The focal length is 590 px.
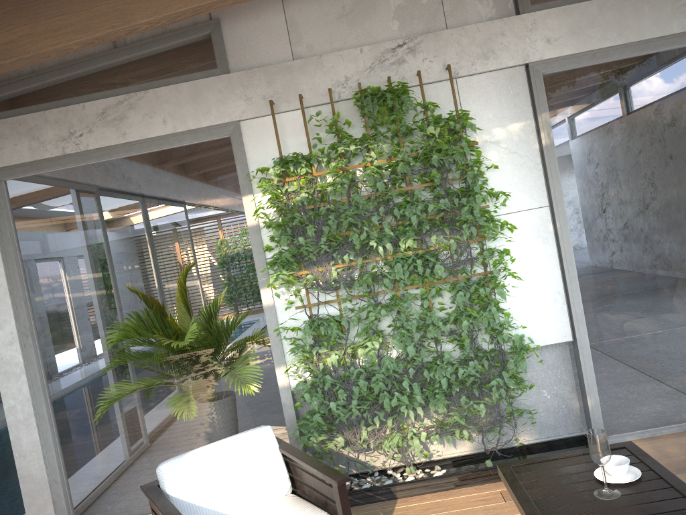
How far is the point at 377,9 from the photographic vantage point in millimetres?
4036

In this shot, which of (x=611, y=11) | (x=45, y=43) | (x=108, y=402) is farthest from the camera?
(x=108, y=402)

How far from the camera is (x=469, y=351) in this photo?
13.0ft

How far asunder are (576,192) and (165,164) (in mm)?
2845

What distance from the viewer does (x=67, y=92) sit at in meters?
4.16

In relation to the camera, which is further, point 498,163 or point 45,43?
point 498,163

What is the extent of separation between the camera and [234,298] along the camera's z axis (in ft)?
13.7

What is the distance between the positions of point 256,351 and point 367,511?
1289 mm

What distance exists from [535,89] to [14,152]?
11.8 feet

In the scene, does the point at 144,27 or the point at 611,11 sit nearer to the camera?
the point at 144,27

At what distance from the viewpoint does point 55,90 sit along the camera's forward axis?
4158 millimetres

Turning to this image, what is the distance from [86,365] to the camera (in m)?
4.23

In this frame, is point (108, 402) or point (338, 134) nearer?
point (338, 134)

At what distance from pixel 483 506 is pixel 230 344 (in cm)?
196

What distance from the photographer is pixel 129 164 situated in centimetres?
416

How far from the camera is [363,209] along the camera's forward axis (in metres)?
4.09

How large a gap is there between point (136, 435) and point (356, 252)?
2050 mm

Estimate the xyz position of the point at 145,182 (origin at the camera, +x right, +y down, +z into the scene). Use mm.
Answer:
(-1381, -528, 4159)

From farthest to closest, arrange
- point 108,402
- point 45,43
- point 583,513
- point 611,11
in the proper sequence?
point 108,402, point 611,11, point 45,43, point 583,513

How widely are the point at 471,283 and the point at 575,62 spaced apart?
5.38 feet

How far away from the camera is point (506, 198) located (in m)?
3.85

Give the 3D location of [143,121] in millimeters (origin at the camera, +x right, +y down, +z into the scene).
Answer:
(-1371, -933, 4086)

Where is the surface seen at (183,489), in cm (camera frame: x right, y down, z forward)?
(-82, 118, 303)
